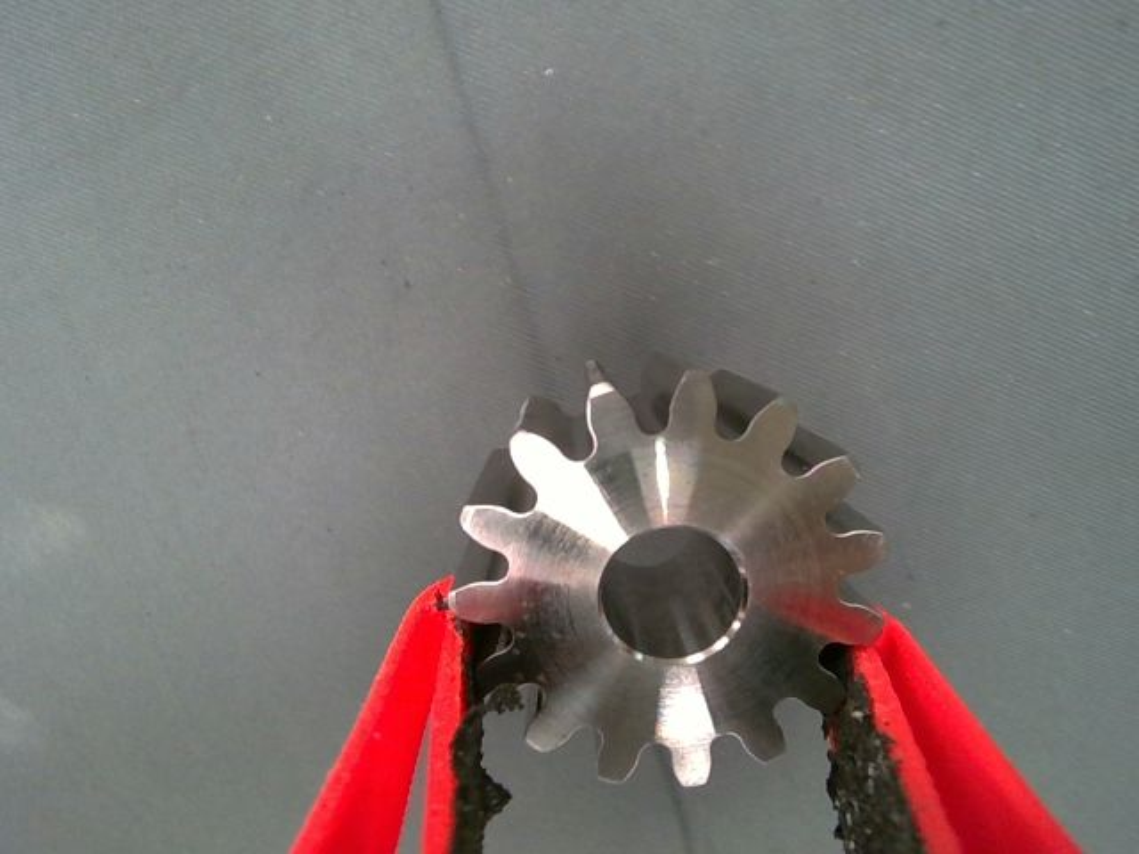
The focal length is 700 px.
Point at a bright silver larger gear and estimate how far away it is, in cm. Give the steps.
Position in the image: (682, 475)
Endpoints: (532, 432), (780, 700)
Size in the image = √((780 − 532)² + (700 − 432)²) = 365 px
Actual size ≈ 4.1 cm
Distance from the camera = focal length × actual size ÷ size in the image = 700 × 4.1 ÷ 365 = 7.9 cm
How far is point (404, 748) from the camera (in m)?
0.068
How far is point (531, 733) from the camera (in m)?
0.078
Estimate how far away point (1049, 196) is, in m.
0.156
